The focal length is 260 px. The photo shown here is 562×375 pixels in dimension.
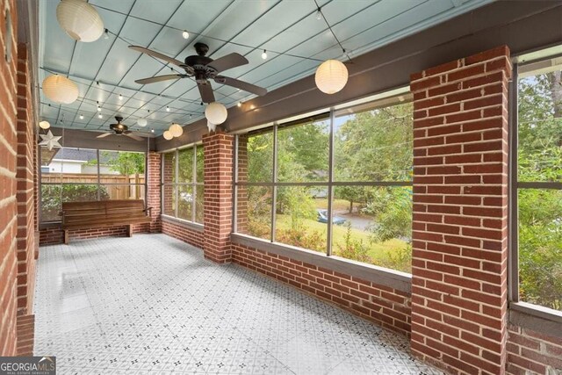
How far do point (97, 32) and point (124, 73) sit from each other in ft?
6.39

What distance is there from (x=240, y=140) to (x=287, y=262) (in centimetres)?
234

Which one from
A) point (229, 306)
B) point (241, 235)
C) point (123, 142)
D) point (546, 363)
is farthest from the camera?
point (123, 142)

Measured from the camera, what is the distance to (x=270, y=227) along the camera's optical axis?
4.39m

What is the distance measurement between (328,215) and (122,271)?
3371 millimetres

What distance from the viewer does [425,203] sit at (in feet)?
7.22

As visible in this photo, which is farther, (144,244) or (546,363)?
(144,244)

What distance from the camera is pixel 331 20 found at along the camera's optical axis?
2201 millimetres

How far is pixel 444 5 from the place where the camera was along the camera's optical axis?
2.00 meters

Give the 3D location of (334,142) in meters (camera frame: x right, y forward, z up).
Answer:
(0.65, 3.24, 0.55)

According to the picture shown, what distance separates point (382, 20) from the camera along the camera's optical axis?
2195mm

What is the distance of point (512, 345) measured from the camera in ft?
6.43

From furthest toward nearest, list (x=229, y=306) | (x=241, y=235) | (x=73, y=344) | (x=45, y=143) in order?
(x=45, y=143)
(x=241, y=235)
(x=229, y=306)
(x=73, y=344)

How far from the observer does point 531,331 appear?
1.89 metres

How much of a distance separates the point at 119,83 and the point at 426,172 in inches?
155

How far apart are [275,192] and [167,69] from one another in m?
2.16

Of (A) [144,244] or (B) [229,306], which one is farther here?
(A) [144,244]

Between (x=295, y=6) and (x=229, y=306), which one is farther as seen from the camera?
(x=229, y=306)

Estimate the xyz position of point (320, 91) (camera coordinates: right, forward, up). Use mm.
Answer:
(473, 3195, 1159)

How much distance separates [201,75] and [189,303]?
8.32 ft

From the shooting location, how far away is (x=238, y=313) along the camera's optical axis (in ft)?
9.46

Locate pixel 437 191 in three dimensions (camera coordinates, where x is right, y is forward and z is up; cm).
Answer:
(126, 213, -4)

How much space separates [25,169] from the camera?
1.95 meters
